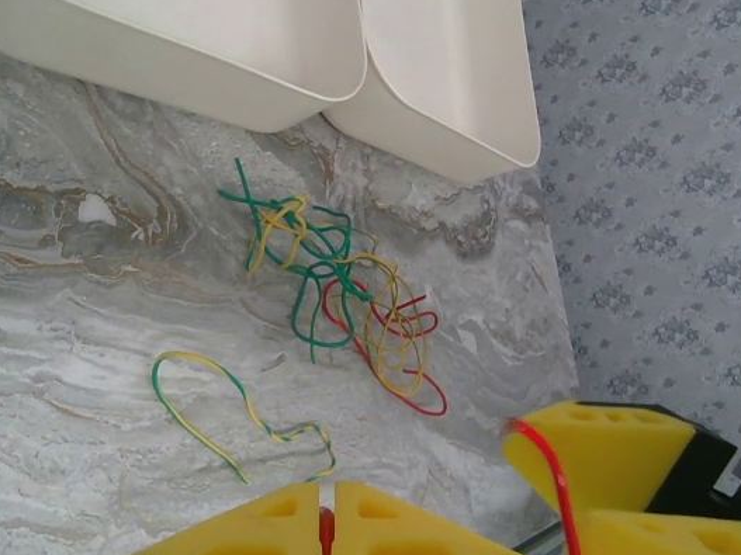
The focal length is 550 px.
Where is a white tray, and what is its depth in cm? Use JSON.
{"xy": [249, 48], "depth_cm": 40.9}
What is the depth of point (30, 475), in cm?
26.6
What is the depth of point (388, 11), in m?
0.548
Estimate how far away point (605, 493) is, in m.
0.191
